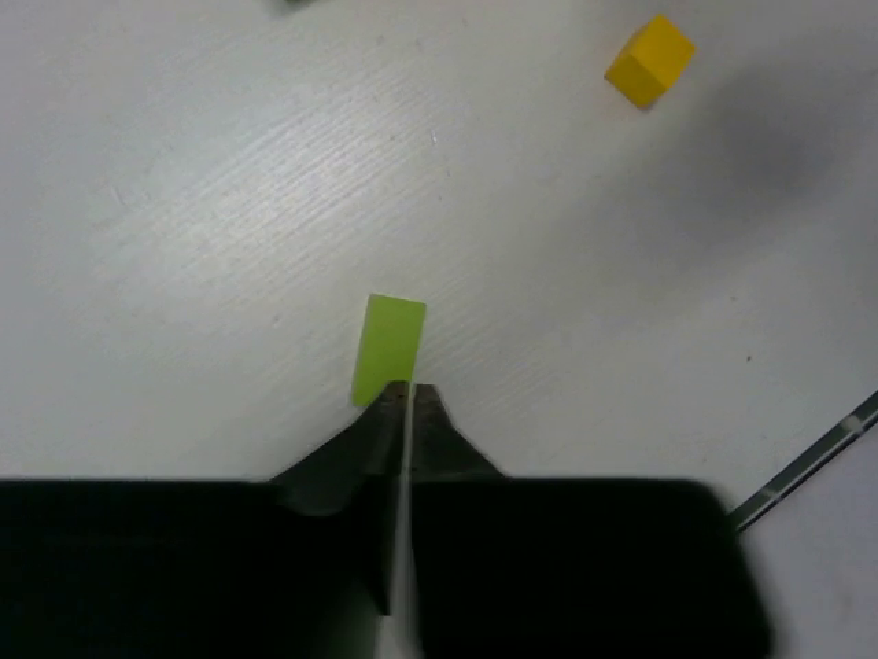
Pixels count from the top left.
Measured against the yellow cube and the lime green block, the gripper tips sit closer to the lime green block.
